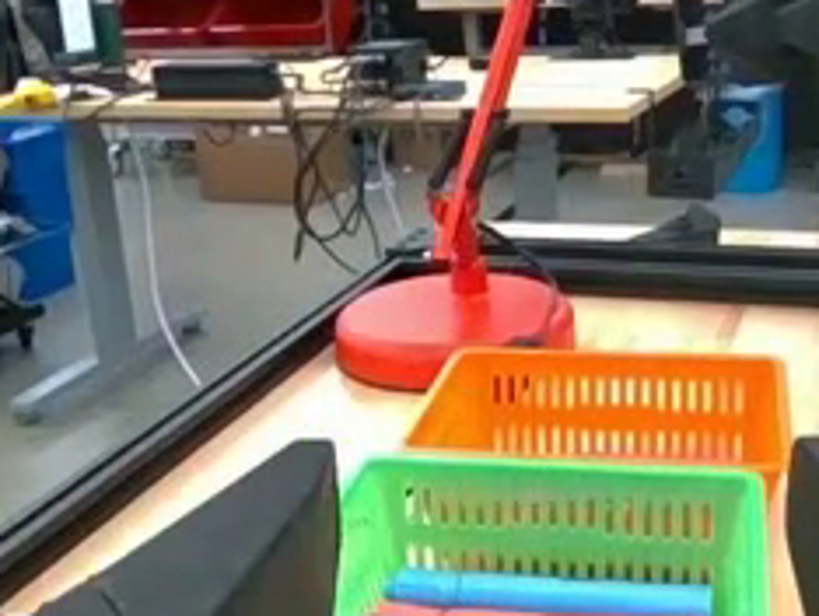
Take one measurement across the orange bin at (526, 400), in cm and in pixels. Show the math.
Real size ≈ 15.5 cm
Edge pixels: (434, 386), (789, 425)
Size in the image = sqrt((789 - 434)^2 + (425 - 386)^2) = 357 px
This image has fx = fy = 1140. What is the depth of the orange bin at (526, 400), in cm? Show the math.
Depth = focal length * real size / size in the image = 1140 * 15.5 / 357 = 49.5 cm
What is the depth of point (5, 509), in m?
2.360
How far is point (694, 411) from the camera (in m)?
0.511
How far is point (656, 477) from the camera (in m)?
0.408
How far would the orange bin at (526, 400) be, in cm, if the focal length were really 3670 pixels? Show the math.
Depth = focal length * real size / size in the image = 3670 * 15.5 / 357 = 159.3 cm
